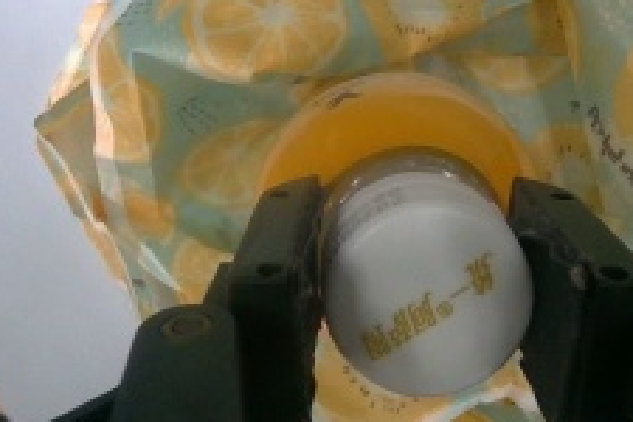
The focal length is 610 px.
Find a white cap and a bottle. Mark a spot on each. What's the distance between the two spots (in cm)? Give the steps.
White cap: pixel (426, 293), depth ~ 8.9 cm
Bottle: pixel (414, 156), depth ~ 11.7 cm
Difference across the image ~ 2.2 cm
Depth difference = 11.7 - 8.9 = 2.8 cm
Straight-line distance = sqrt(difference across the image**2 + depth difference**2) = sqrt(2.2**2 + 2.8**2) = 3.6 cm
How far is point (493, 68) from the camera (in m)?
0.24
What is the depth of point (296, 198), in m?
0.11
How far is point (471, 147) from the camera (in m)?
0.13
